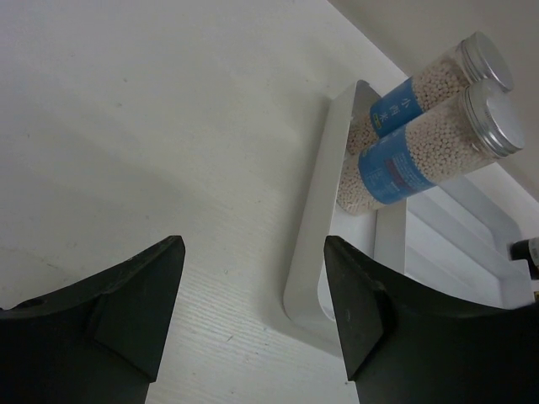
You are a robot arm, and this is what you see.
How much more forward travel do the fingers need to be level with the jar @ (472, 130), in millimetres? 101
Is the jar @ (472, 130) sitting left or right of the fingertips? right
